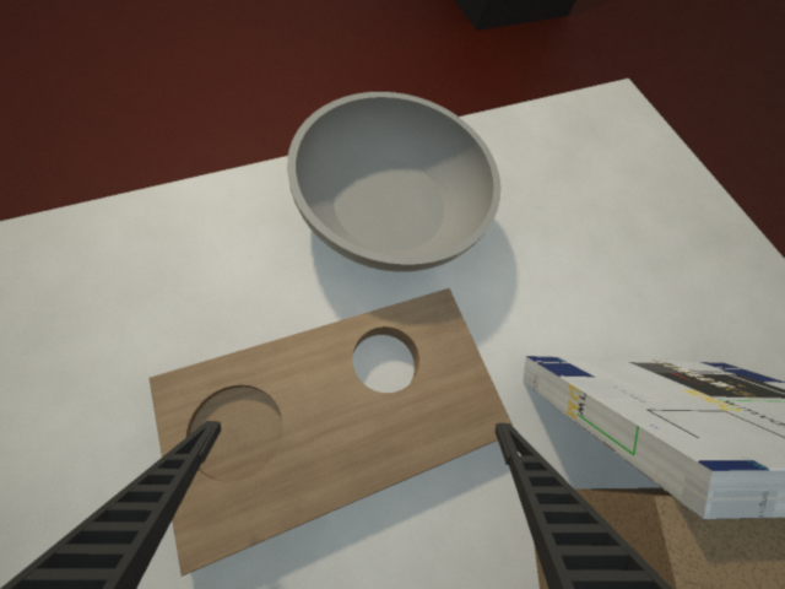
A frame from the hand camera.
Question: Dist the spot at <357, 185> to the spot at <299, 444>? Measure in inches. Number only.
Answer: 6

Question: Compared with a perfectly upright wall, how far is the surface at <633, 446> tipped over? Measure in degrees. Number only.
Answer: 0

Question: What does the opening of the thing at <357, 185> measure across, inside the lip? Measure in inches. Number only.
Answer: 4

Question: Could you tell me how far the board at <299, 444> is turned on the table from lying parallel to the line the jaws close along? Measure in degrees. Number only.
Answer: 21

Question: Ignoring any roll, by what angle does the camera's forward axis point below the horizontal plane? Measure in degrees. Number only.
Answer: 64

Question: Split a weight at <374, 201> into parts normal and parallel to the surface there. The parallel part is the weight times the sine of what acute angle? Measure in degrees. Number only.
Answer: 0

